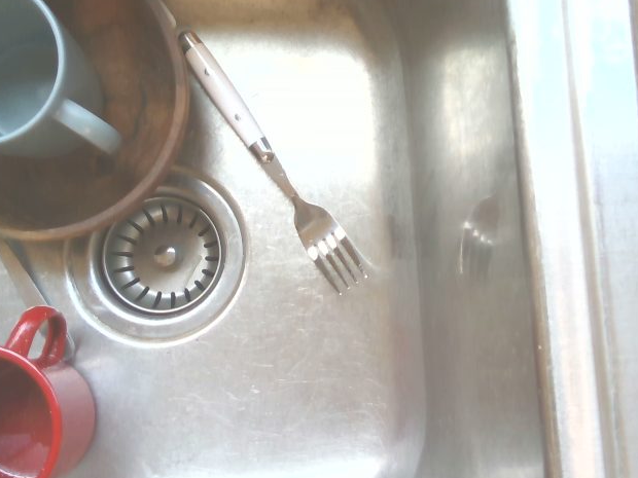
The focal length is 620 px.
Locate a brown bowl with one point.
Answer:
(109, 188)

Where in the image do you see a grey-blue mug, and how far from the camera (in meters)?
(27, 80), 0.391 meters

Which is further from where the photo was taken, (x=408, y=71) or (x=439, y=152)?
(x=408, y=71)

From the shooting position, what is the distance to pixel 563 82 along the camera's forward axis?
0.216 meters

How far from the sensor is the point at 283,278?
40.4 cm

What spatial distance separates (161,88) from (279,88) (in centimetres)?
7.5

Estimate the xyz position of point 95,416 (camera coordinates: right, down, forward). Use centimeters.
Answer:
(-13.8, 11.0, 38.9)

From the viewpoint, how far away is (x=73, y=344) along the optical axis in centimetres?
40.1

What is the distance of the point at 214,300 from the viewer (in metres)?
0.407

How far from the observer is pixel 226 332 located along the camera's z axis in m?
0.402

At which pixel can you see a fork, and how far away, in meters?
(278, 172), 0.407 meters

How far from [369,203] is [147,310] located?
0.528 feet

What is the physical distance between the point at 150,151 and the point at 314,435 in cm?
20.6

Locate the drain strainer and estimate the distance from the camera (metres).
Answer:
(163,256), 0.424 metres

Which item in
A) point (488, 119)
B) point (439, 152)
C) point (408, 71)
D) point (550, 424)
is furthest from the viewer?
point (408, 71)

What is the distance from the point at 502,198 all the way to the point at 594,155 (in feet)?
0.133

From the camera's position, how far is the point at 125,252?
42.3 cm

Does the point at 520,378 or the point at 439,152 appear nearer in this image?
the point at 520,378

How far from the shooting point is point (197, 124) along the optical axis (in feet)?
1.347

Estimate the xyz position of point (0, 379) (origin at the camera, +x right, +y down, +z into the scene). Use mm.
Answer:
(-198, 88, 392)

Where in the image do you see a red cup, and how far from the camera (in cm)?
(22,413), 39.2 cm

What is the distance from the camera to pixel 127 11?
1.296 feet
